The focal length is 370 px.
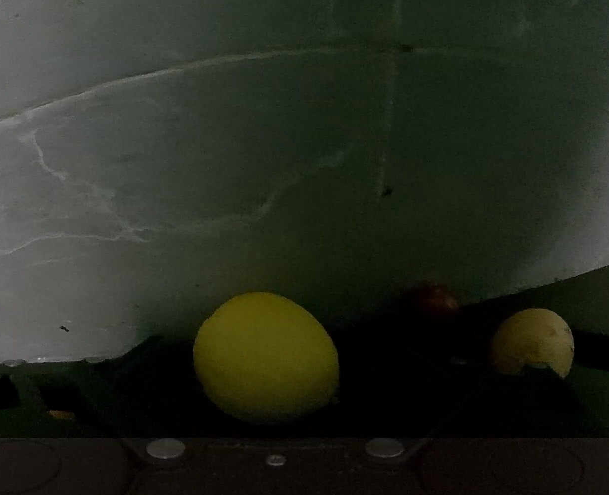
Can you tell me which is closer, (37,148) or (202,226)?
(37,148)

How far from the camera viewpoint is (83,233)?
4.58 inches

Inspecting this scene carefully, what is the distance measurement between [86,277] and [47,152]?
0.056 meters

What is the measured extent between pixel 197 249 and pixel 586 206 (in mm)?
195

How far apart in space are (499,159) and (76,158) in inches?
5.87

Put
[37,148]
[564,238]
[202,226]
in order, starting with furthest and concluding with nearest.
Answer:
[564,238] > [202,226] > [37,148]

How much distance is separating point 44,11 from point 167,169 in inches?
2.46

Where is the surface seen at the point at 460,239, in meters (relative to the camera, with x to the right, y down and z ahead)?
(0.068, -0.004, 0.154)

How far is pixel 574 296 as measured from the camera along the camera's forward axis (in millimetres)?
195

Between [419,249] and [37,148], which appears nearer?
[37,148]

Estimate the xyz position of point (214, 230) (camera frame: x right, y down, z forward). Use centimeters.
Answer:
(-3.1, -0.6, 12.7)

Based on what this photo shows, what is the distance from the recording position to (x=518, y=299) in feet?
0.635

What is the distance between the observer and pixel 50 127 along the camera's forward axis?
3.45 inches

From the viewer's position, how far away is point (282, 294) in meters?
0.157

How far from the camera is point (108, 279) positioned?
0.133 meters

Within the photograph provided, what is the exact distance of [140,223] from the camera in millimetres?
119

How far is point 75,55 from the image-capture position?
7.6 centimetres

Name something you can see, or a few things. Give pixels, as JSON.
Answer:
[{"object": "yellow lemon", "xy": [266, 357]}]
